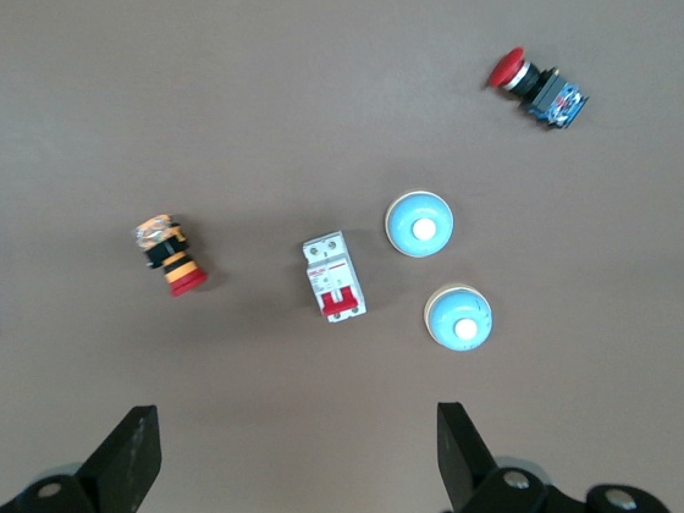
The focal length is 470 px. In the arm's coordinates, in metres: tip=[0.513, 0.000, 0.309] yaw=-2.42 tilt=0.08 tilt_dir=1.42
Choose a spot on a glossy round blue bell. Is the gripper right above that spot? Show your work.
Glossy round blue bell: pixel (419, 220)
Spot straight below the gripper: (331, 261)
Offset right in the picture ≈ 0.077 m
Offset up in the picture ≈ 0.032 m
Picture right, in the arm's axes = (cos(yaw), sin(yaw)) = (cos(-2.42), sin(-2.42)) = (-0.751, -0.661)
Picture up, in the arm's axes = (-sin(yaw), cos(yaw)) = (0.661, -0.751)
Move = offset right · picture right + offset up · picture up = 0.077 · (-0.751, -0.661) + 0.032 · (0.661, -0.751) = (-0.037, -0.075) m
Goal = tip + move = (0.513, 0.000) + (-0.037, -0.075) = (0.476, -0.075) m
Distance to move = √((-0.037)² + (-0.075)²) = 0.084 m
Lined up (within 0.02 m)? 0.084 ≥ 0.02, so no
